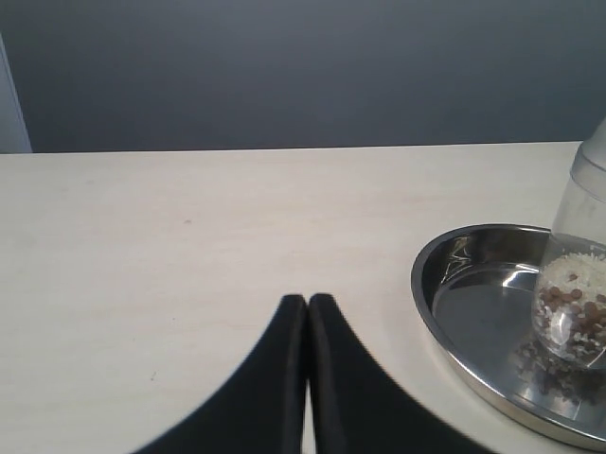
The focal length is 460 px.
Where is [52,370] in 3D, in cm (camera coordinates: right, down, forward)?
(-17.7, 11.7, 33.6)

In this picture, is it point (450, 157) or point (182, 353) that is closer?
point (182, 353)

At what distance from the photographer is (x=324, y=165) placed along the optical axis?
25.81 inches

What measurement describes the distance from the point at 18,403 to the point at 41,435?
0.033m

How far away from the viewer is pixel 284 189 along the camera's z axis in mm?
590

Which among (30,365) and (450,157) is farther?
(450,157)

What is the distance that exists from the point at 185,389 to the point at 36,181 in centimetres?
39.0

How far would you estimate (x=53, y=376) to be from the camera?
0.331 m

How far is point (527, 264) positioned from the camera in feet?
1.483

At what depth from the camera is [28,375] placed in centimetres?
33.2

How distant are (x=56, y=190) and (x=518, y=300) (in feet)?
1.712

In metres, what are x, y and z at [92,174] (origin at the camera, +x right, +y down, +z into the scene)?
(-0.271, -0.041, 0.609)

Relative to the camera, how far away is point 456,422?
31.5cm

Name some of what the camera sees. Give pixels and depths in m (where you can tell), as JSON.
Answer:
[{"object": "shaker bottle", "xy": [578, 294]}, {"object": "steel dish", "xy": [454, 323], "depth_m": 0.395}]

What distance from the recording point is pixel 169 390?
12.83 inches

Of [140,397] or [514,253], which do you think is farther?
[514,253]

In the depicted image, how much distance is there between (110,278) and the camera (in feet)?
1.401

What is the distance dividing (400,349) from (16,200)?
457 mm
